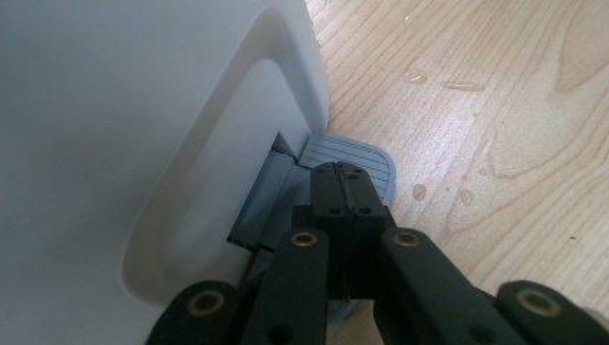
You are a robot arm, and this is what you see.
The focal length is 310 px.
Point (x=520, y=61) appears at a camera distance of 128 mm.
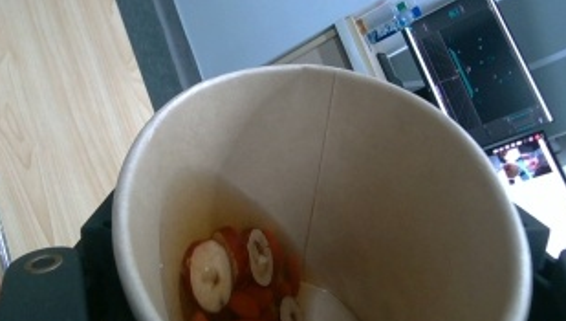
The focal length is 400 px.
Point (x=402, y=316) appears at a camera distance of 102 mm.
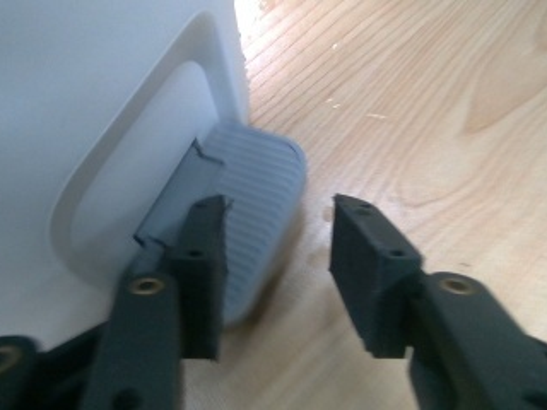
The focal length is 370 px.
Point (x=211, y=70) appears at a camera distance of 113 mm.
